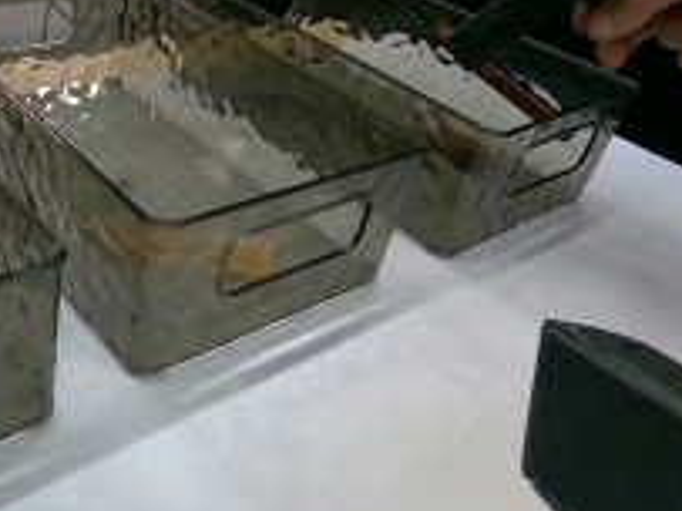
Prompt: Estimate depth: the spot at (x=213, y=149).
Response: 453 millimetres

Prompt: Depth order question: does the spot at (x=502, y=458) come after the spot at (x=613, y=398) going away from the camera? True or false?
Response: true

Prompt: What's the range from the camera to the spot at (x=461, y=136)?
Response: 387 millimetres

Prompt: distance camera the spot at (x=62, y=347)
Response: 288 millimetres

Prompt: what depth is the spot at (x=519, y=337) at
Response: 378 millimetres

Prompt: Using depth, how far is the spot at (x=475, y=448) from the spot at (x=613, y=398)?
Response: 226 millimetres

